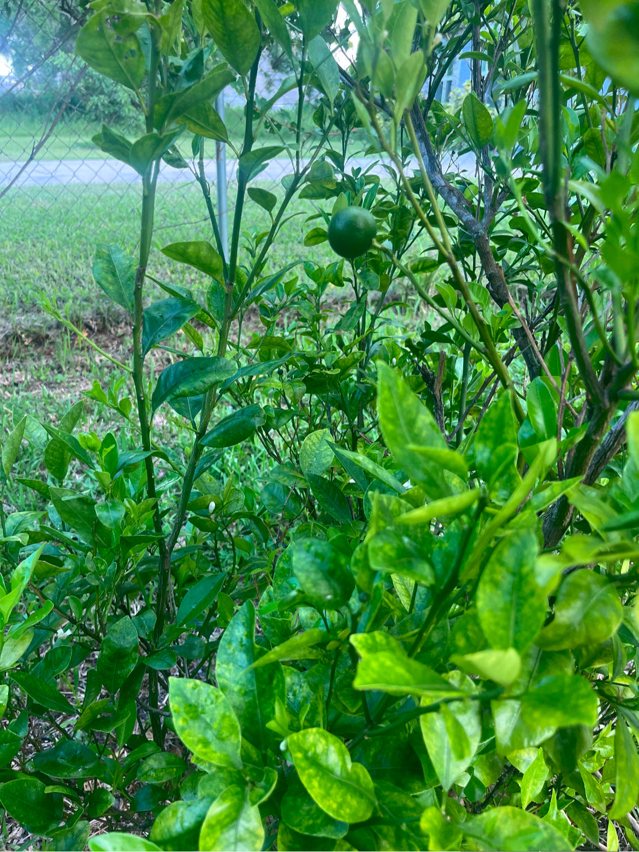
Estimate the camera's range to the metal fence post.

265.2 cm.

I'm wondering how far the glossy green leaf at (x=246, y=679) is from the slender green stem at (x=211, y=208).

38.8 cm.

Farther one, the slender green stem at (x=211, y=208) or the glossy green leaf at (x=246, y=679)?

The slender green stem.

Is the round green fruit at (x=352, y=232)'s width bigger than 6 cm?

No.

Not the length, the width: how wide is the slender green stem at (x=211, y=208)?

0.5 cm.

What would you say the width of the glossy green leaf at (x=246, y=679) is?

3.8 cm.

